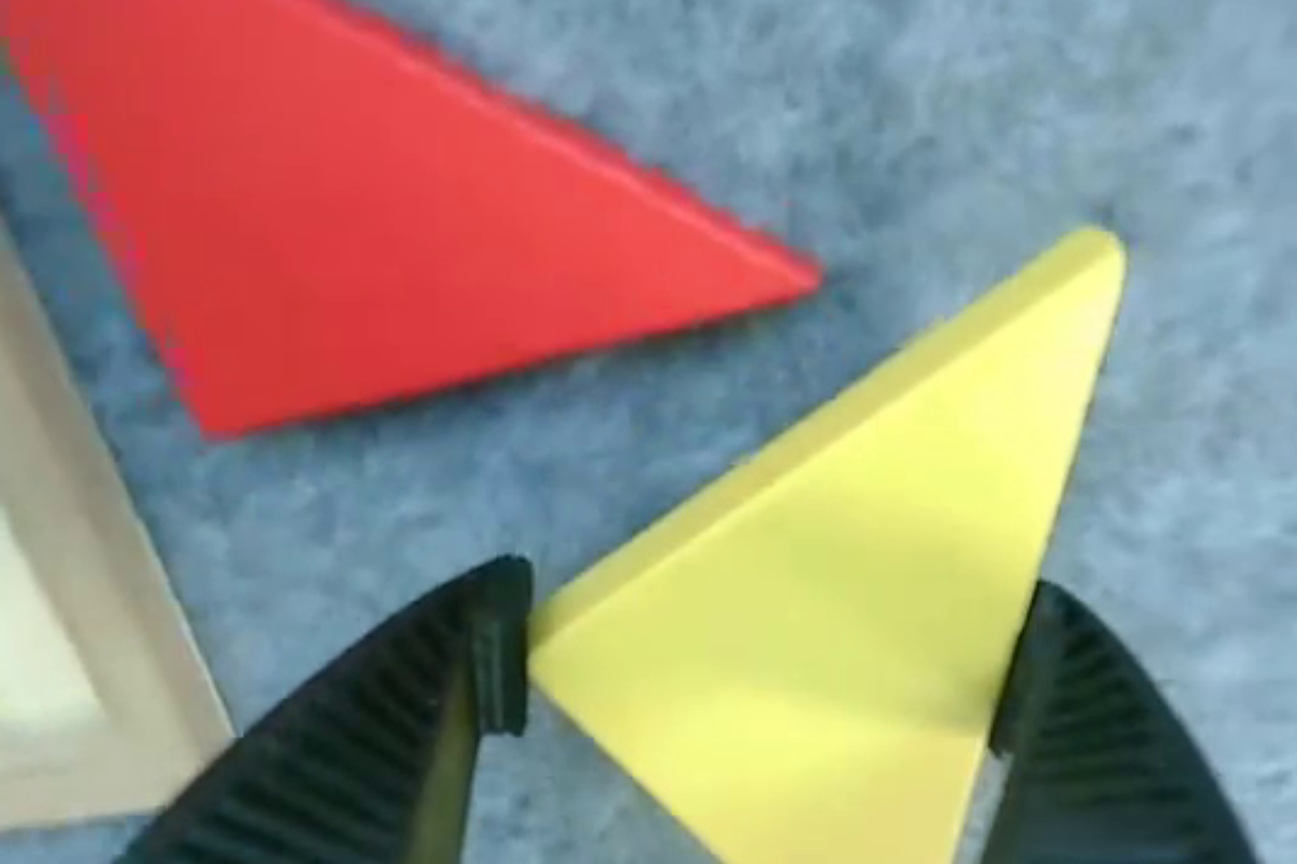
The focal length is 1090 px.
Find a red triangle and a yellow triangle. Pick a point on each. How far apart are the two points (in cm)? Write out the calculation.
Red triangle: pixel (341, 227), depth ≈ 10.9 cm
Yellow triangle: pixel (784, 655), depth ≈ 11.3 cm
Gap across the image ≈ 6.2 cm
Depth gap = 11.3 - 10.9 = 0.4 cm
Total distance = √(gap across the image² + depth gap²) = √(6.2² + 0.4²) = 6.2 cm
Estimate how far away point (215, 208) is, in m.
0.109
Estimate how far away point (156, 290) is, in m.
0.113
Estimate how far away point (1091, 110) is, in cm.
11.0
